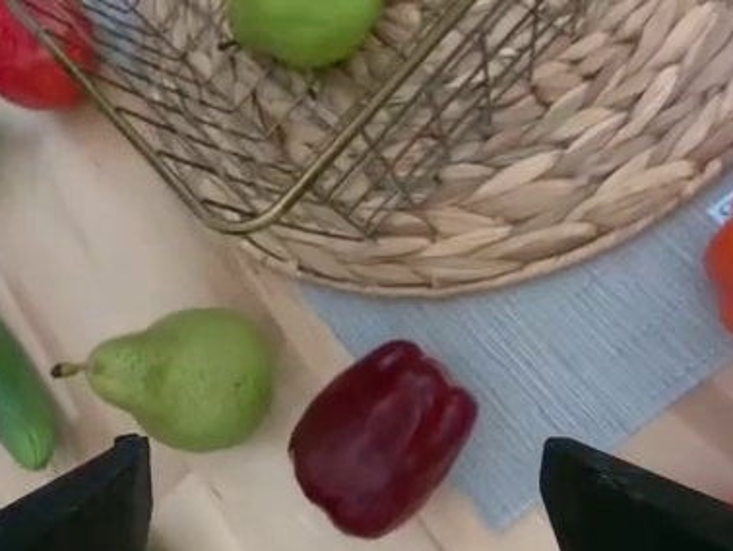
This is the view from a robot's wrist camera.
**Question:** Give me the side offset to the dark red fruit, measured from the fingertips. (Unit: millimeters) Use a full sentence.
**Answer:** In the left-right direction, the dark red fruit is displaced from the claw by 25 millimeters right.

**Question:** Please report the distance between the lens and the dark red fruit. (Unit: millimeters) Use a full sentence.
**Answer:** In this image, the depth of the dark red fruit is roughly 258 millimeters.

